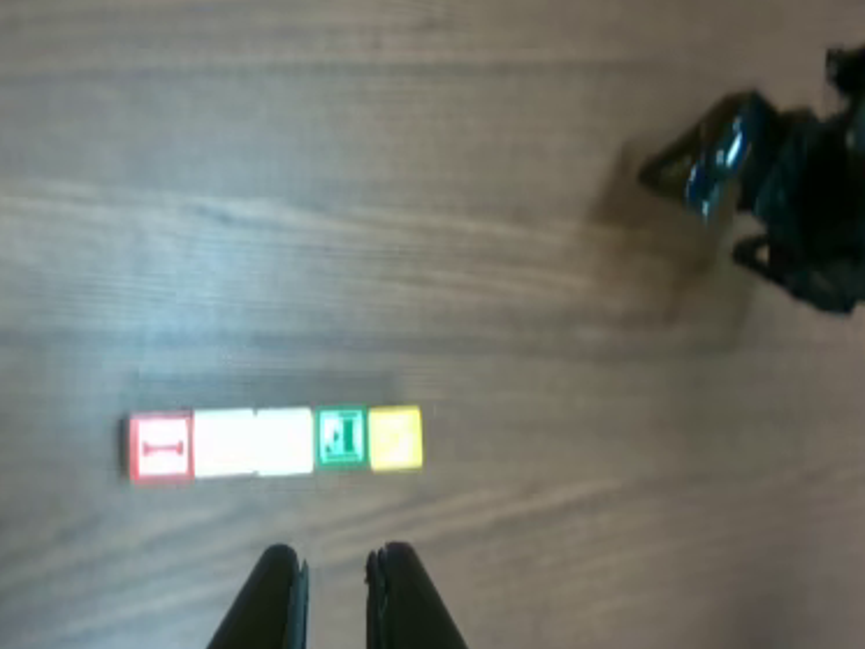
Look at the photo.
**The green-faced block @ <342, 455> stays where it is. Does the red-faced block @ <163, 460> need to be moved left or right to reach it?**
right

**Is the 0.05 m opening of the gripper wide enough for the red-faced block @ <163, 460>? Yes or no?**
yes

